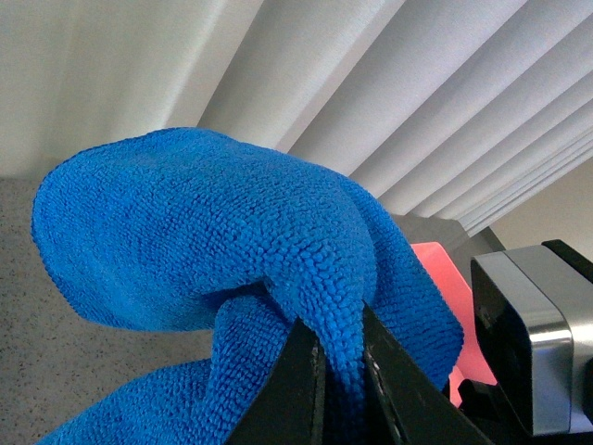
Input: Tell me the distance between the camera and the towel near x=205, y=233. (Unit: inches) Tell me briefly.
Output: Roughly 4 inches.
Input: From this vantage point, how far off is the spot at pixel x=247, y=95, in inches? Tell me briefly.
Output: Depth: 19 inches.
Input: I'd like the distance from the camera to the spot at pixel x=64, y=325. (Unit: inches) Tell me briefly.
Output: Maybe 14 inches.
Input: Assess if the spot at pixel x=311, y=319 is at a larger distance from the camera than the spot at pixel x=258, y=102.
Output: Nope
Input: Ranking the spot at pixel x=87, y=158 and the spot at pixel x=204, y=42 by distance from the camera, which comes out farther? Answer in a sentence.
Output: The spot at pixel x=204, y=42 is more distant.
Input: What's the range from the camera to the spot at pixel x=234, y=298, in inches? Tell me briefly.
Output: Maybe 4 inches.
